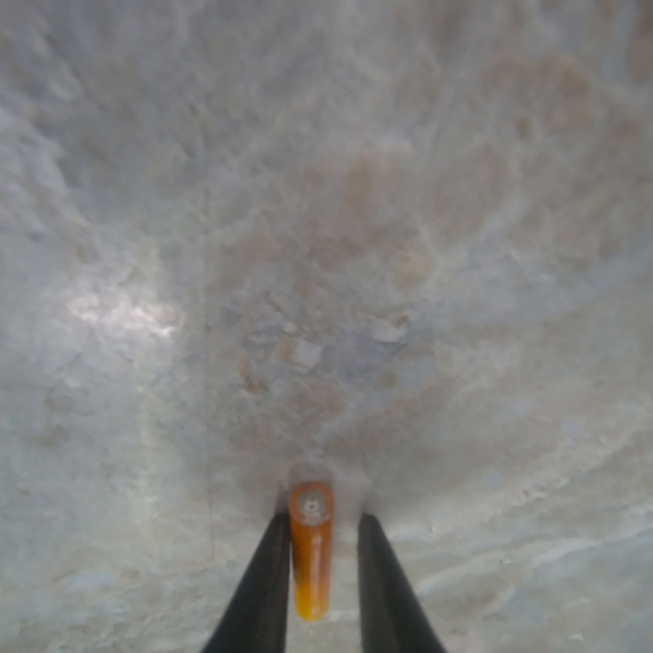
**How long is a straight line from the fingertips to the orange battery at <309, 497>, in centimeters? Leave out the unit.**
1.4

